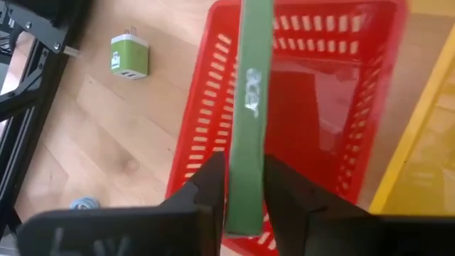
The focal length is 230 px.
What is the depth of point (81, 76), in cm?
33.3
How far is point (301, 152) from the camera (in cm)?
17.8
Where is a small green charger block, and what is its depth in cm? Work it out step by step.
Location: (129, 56)
Opposite edges: (110, 53), (148, 53)
Span in pixels = 148 - 110 = 38 px
Physical span ≈ 3.9 cm
Distance = focal length · physical span / span in pixels = 230 · 3.9 / 38 = 23.6 cm
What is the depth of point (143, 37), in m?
0.276
